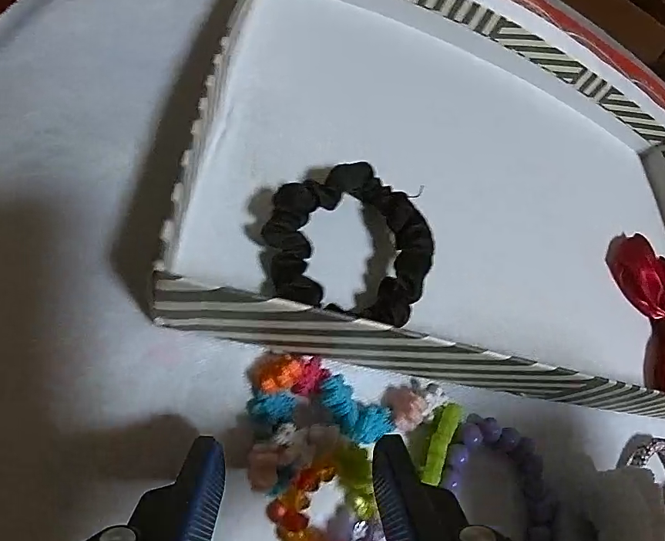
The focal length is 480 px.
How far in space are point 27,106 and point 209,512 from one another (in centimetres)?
16.9

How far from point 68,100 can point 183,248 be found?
0.284 feet

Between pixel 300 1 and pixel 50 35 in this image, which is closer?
pixel 50 35

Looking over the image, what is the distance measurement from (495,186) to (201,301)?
0.535ft

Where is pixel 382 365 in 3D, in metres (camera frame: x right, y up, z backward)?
(0.016, -0.030, -0.151)

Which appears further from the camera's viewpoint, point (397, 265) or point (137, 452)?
point (397, 265)

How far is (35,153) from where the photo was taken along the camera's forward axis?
5.85 inches

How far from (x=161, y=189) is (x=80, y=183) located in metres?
0.030

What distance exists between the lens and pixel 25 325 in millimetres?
122

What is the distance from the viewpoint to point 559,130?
0.921 ft

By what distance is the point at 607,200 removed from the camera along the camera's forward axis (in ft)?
0.879

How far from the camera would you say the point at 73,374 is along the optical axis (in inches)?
4.79

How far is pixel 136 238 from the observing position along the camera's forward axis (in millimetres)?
148

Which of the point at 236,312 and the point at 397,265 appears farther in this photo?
the point at 397,265

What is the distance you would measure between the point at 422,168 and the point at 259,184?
78mm

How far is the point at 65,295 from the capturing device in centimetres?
13.1

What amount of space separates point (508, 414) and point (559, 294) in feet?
0.236

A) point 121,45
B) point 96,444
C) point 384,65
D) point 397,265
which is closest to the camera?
point 96,444

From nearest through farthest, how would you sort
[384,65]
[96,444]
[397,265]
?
[96,444] < [397,265] < [384,65]

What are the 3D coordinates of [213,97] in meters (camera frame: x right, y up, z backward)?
(-0.040, 0.061, -0.153)

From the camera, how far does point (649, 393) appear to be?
15.6cm

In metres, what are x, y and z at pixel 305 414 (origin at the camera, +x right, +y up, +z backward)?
(-0.008, -0.044, -0.140)

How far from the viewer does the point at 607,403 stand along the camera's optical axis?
17.4 centimetres
